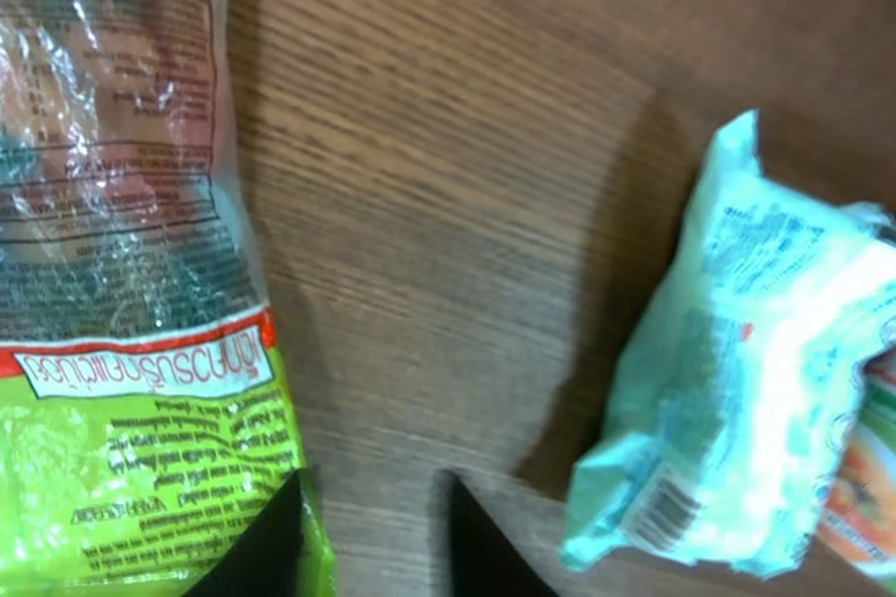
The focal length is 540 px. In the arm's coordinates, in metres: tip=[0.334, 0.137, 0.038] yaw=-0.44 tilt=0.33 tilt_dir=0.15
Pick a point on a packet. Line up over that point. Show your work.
Packet: at (702, 480)
Where the gripper would land: (323, 386)
Error right in the picture ≈ 0.093 m
Error up in the picture ≈ -0.022 m
Picture right, in the arm's axes = (cos(yaw), sin(yaw)) = (cos(-0.44), sin(-0.44)) = (0.905, -0.426)
Picture up, in the arm's axes = (-sin(yaw), cos(yaw)) = (0.426, 0.905)
Move = error right × picture right + error up × picture up = 0.093 × (0.905, -0.426) + (-0.022) × (0.426, 0.905) = (0.075, -0.060) m
New position = tip + move = (0.334, 0.137) + (0.075, -0.060) = (0.409, 0.077) m
Length of the move = √(0.075² + (-0.060)²) = 0.096 m
Already lined up (within 0.02 m)? 0.096 ≥ 0.02, so no
